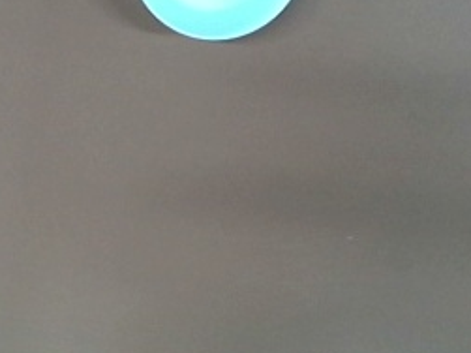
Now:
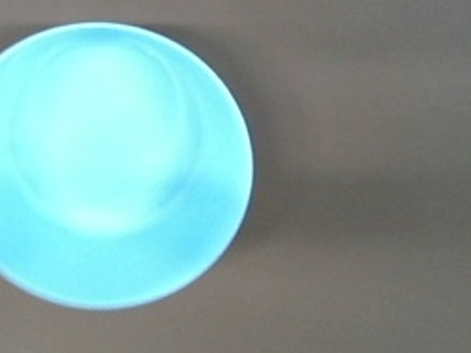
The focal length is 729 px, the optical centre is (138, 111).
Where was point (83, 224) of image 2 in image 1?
[188, 0]
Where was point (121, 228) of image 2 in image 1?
[211, 5]
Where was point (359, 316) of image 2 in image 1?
[346, 82]
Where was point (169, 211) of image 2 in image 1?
out of view
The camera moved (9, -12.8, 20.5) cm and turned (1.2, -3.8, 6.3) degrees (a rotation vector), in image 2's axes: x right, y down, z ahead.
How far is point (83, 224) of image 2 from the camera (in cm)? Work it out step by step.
In image 1: (188, 0)
Lens distortion: small
With the camera's turn undone = (188, 0) rotated by (-1.2, 3.8, -6.3) degrees = (225, 7)
Parallax in y = 7 - 224 = -217 px
Pixels from centre = 7 - 111 = -104 px
Depth = (focal length × move down - pixels from centre × move ahead) / parallax = (729 × (-12.8) - (-104) × 20.5) / (-217) = (-9331.2 - (-2132)) / (-217) = -7199.2 / (-217) = 33.2 cm
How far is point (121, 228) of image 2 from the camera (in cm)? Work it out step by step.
In image 1: (211, 5)
Lens distortion: small
With the camera's turn undone = (211, 5) rotated by (-1.2, 3.8, -6.3) degrees = (248, 10)
Parallax in y = 10 - 228 = -218 px
Pixels from centre = 10 - 111 = -101 px
Depth = (focal length × move down - pixels from centre × move ahead) / parallax = (729 × (-12.8) - (-101) × 20.5) / (-218) = (-9331.2 - (-2070.5)) / (-218) = -7260.7 / (-218) = 33.3 cm
